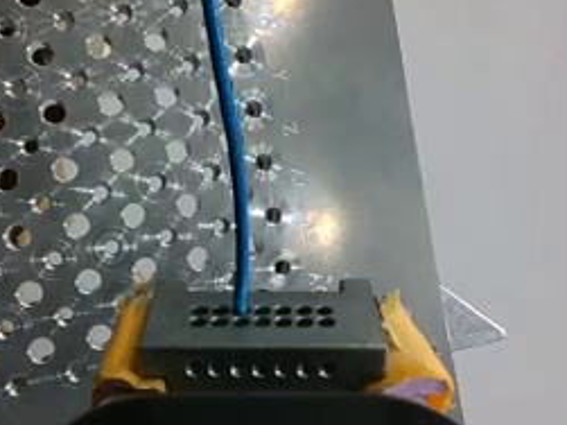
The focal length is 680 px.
(1) Camera-to-pixel [14, 62] range (mm)?
Solution: 229 mm
(2) How far off is pixel [491, 349] from whoever took this picture (mm)?
Solution: 296 mm
(3) Guess how far pixel [30, 254] is from the lens. Answer in mm.
Solution: 230 mm
(4) Which has the larger distance to the camera, pixel [222, 272] or pixel [538, 245]?
Solution: Pixel [538, 245]
